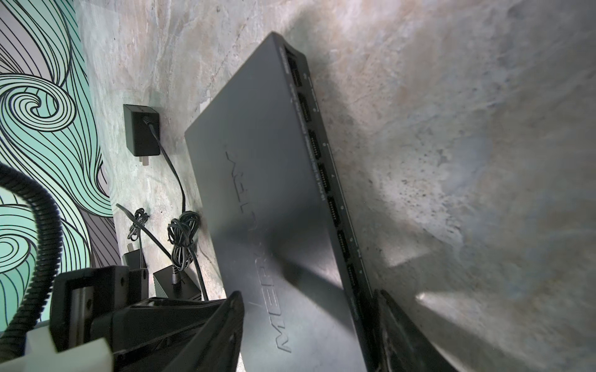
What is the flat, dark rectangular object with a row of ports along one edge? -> It looks like an electronic device with a slim dark casing, such as a network switch or hub.
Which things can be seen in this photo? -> The photo shows a flat dark device with ports, black power adapters with cables, black gripper parts, a mottled grey surface and a teal swirl pattern.
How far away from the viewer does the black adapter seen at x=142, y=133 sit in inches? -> I'd estimate 9 in.
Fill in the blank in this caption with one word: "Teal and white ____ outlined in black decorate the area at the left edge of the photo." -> Swirls
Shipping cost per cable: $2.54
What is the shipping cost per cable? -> The shipping cost per cable is $2.54.
